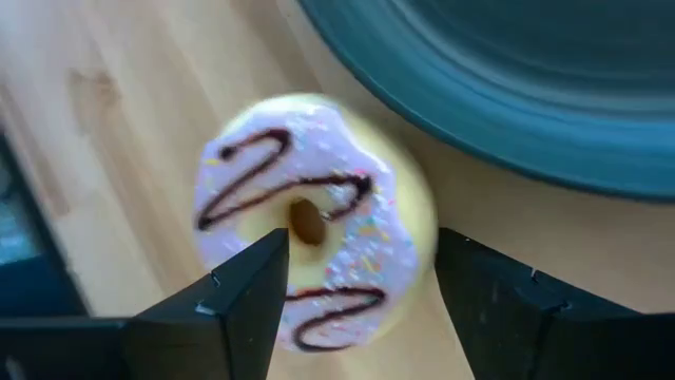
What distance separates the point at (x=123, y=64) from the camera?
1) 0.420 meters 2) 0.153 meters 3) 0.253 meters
2) 0.153 meters
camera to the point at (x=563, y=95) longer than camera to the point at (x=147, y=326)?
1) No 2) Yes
2) Yes
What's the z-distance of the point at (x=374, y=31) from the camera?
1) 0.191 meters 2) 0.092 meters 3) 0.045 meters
2) 0.092 meters
